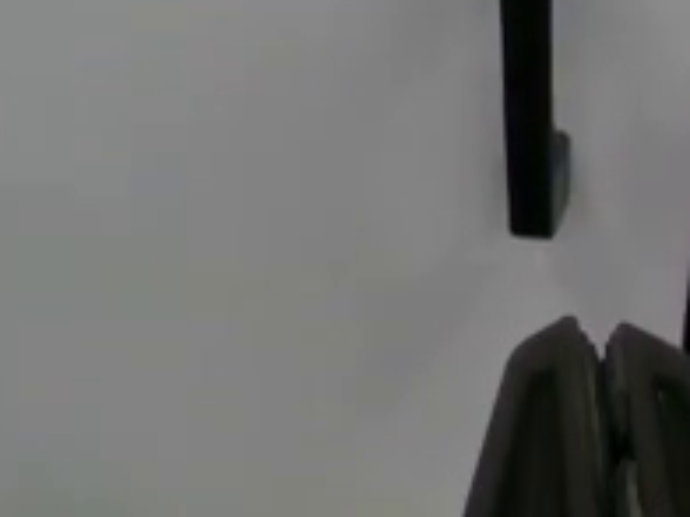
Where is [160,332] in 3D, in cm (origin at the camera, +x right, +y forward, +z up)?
(-4.8, 31.9, -2.1)

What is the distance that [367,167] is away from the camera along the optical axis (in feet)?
0.859

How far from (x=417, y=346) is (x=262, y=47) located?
3.35 inches

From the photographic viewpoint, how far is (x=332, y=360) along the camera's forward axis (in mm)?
304

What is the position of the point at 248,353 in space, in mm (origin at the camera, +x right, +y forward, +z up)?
(-25, 313, -26)

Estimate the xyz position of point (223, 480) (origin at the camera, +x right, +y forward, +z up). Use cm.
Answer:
(-3.6, 35.3, -6.8)

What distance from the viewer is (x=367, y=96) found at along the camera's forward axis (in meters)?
0.251

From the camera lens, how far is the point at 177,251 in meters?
0.298

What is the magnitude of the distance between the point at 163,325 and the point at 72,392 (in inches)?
1.94

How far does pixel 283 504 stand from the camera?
0.351 m

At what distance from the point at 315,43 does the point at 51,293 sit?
0.387 feet

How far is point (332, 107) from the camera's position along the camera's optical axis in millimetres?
255

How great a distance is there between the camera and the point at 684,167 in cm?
23.6

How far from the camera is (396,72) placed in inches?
9.64

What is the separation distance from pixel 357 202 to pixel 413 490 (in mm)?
100

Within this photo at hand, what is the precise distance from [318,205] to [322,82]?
33mm

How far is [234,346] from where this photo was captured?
0.314 m

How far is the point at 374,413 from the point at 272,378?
0.029 metres
